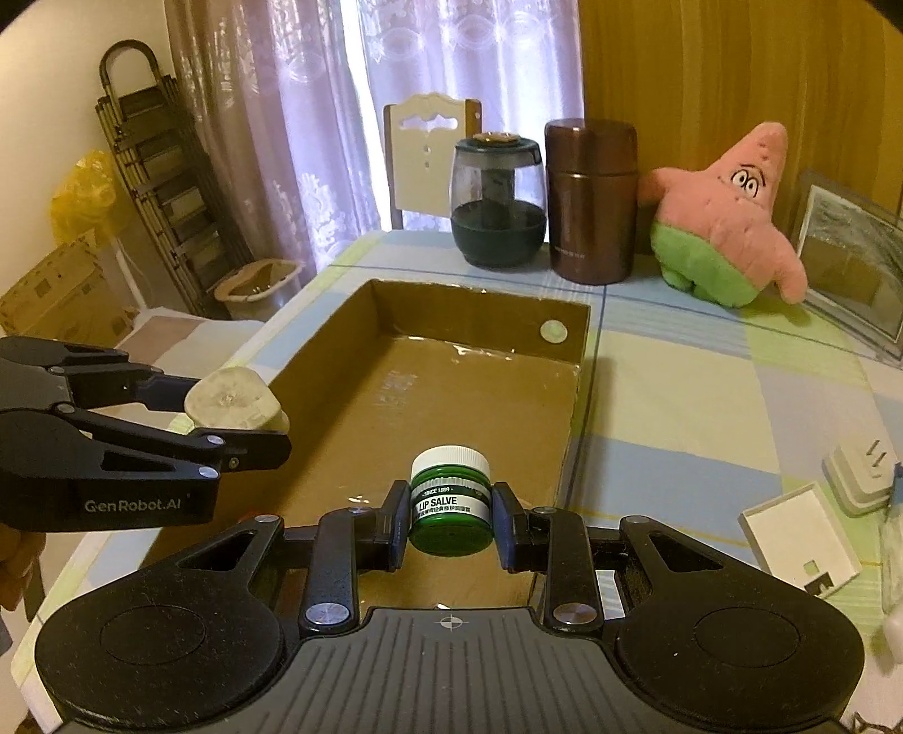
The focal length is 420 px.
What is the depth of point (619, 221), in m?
0.426
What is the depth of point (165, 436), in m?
0.122
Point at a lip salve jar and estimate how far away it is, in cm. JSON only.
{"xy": [450, 477], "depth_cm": 13.0}
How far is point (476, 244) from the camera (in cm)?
50.1
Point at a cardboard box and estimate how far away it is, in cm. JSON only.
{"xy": [412, 368], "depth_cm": 38.7}
